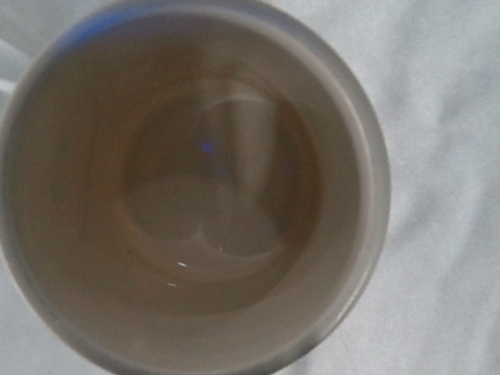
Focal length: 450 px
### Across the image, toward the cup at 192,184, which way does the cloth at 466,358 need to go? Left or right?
left

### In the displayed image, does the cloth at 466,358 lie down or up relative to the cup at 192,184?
down

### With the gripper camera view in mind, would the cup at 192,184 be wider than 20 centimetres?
no

